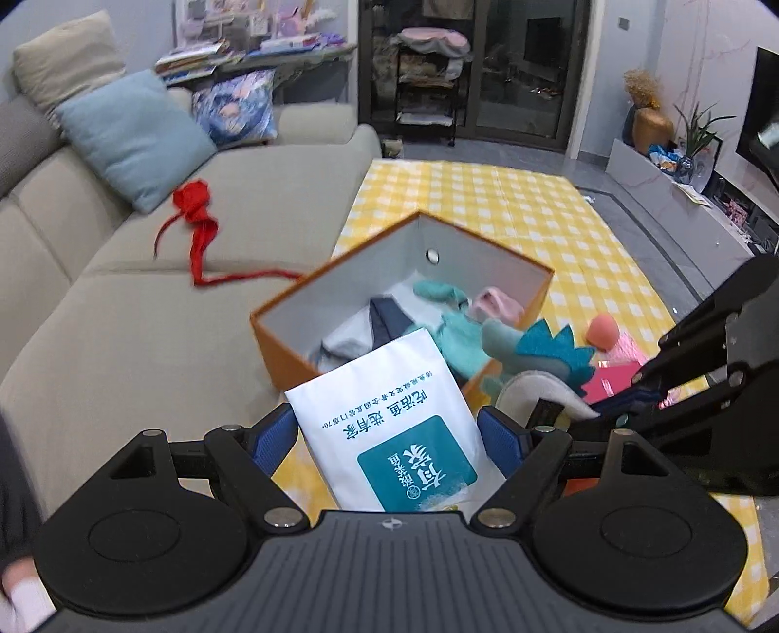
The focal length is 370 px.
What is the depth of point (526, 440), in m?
0.10
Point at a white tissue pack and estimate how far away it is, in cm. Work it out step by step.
Location: (390, 424)
Opposite edges: (324, 481), (468, 408)
Size in pixels = sqrt((468 - 324)^2 + (481 - 408)^2) = 161 px
Real size ≈ 6.4 cm
Distance = focal length * real size / size in pixels = 370 * 6.4 / 161 = 14.7 cm
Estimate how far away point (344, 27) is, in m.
1.81
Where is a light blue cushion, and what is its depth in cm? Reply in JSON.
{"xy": [132, 137], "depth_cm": 67.7}
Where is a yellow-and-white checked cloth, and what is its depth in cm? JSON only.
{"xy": [487, 195], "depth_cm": 82.2}
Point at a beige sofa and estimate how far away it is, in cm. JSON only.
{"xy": [122, 341], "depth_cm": 46.3}
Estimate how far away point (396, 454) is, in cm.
13.3
